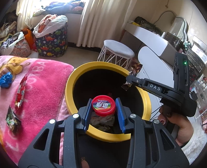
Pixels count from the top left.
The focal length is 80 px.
Please tell me the depth of the dinosaur-print bag at column 51, row 42 as seen from the camera. -> About 30.9in.
Can you measure the white desk at column 149, row 37 to the pink blanket at column 42, row 90? -> I'd say 32.3in.
Where along the depth axis is the pink blanket at column 42, row 90, counting from the camera? -> 6.8in from the camera.
Of the white desk at column 149, row 37 and the point at column 80, row 15, which is a longer way from the camera? -> the point at column 80, row 15
